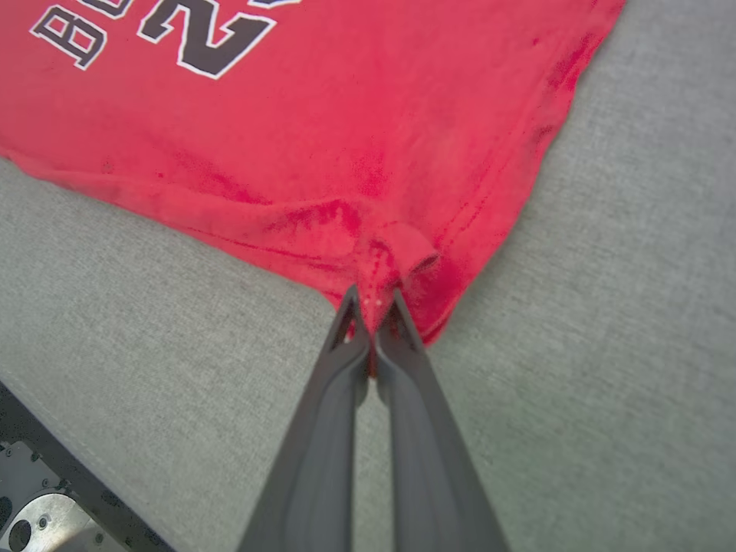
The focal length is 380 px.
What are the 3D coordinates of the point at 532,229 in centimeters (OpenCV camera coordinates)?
(6.1, -1.7, 13.9)

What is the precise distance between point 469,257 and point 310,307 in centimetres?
6.3

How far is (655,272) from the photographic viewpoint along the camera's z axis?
0.422ft

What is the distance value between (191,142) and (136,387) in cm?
11.0

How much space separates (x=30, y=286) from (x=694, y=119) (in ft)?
0.995

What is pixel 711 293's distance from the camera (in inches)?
4.90

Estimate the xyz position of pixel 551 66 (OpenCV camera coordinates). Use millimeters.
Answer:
(77, -88, 153)

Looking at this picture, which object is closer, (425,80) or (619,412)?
(619,412)

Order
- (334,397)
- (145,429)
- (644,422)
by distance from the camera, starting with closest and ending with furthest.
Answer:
(334,397) < (644,422) < (145,429)

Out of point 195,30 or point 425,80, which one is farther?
point 195,30

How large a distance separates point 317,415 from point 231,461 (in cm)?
9.5

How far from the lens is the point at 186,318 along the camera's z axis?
15.3cm

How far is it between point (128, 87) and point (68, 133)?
38mm

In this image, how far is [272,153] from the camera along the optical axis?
0.163 metres

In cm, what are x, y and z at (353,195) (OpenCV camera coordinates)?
(-0.6, -3.2, 15.0)

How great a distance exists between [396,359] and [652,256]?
11.2cm

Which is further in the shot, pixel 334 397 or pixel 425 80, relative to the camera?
pixel 425 80

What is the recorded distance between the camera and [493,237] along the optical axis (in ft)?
0.447

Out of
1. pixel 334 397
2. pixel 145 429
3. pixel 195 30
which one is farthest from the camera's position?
pixel 195 30

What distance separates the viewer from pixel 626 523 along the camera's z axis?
112 mm

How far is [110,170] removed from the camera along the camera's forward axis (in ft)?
0.570

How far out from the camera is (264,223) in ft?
0.480

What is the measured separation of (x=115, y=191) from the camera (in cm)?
16.7
